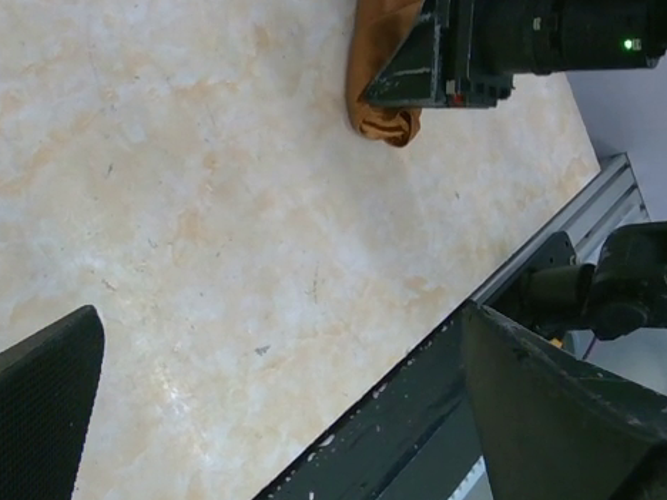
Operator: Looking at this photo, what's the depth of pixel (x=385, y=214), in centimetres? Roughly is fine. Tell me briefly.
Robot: The camera sees pixel (x=385, y=214) at a depth of 52 centimetres.
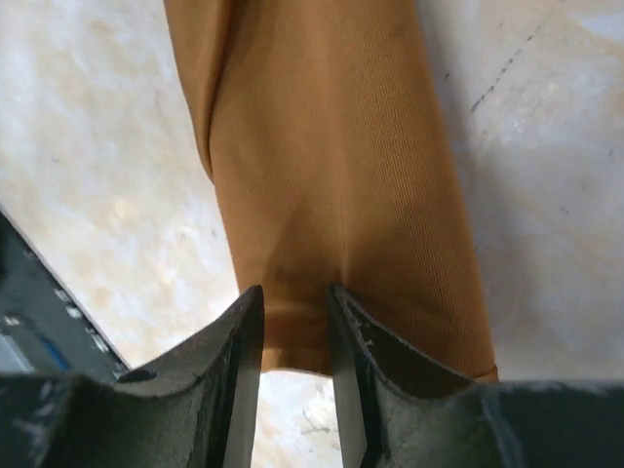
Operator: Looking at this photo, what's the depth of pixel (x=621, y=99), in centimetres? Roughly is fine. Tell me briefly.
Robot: The camera sees pixel (x=621, y=99) at a depth of 10 centimetres.
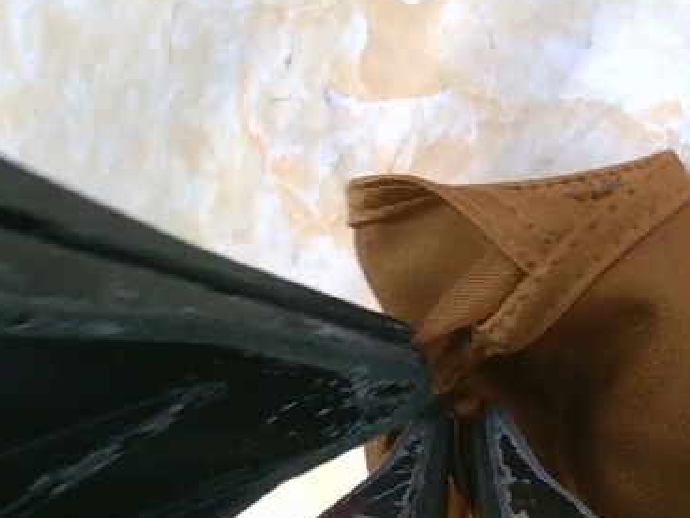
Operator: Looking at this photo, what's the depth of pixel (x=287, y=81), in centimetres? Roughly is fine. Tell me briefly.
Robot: The camera sees pixel (x=287, y=81) at a depth of 24 centimetres.
